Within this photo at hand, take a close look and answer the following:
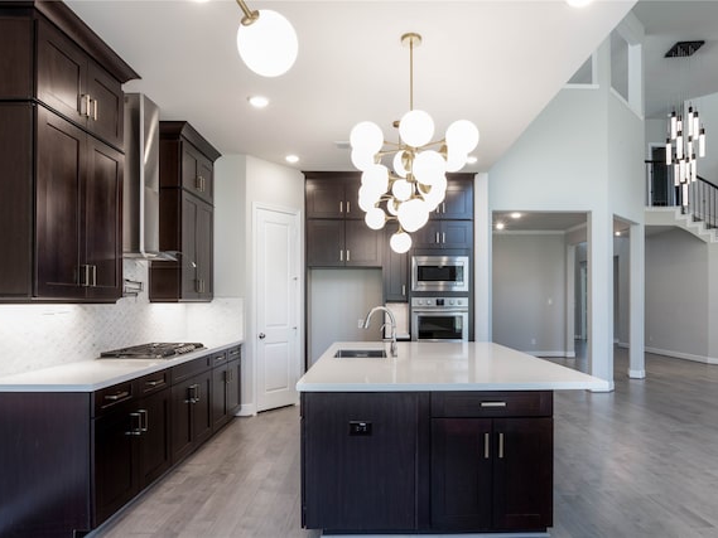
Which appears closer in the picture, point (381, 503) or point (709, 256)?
point (381, 503)

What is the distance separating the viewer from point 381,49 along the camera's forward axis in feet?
9.42

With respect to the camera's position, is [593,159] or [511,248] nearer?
[593,159]

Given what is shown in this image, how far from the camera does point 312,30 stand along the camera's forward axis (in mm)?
2681

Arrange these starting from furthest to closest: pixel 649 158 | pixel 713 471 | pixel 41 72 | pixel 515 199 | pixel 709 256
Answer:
pixel 649 158, pixel 709 256, pixel 515 199, pixel 713 471, pixel 41 72

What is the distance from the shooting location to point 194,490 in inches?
127

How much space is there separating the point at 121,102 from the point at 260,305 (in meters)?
2.58

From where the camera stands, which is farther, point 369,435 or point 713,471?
point 713,471

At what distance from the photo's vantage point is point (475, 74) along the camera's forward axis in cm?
319

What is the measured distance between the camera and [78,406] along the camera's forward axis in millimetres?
2501

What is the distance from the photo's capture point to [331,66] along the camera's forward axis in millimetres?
3095

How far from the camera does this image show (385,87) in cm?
343

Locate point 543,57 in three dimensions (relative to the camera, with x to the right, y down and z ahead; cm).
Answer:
(112, -129, 294)

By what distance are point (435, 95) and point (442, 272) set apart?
2662 millimetres

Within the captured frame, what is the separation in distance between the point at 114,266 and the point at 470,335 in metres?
4.00

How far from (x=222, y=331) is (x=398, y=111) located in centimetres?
286

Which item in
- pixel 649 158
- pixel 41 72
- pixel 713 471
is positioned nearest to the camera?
pixel 41 72

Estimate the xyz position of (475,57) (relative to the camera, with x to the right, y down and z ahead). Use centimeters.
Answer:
(71, -129, 294)

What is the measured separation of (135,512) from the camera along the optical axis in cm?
291

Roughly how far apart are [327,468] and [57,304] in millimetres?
1850

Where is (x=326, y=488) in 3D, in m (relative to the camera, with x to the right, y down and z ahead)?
(-0.17, 1.11, 2.46)

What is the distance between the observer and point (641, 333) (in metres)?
7.22

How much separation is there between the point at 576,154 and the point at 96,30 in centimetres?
575
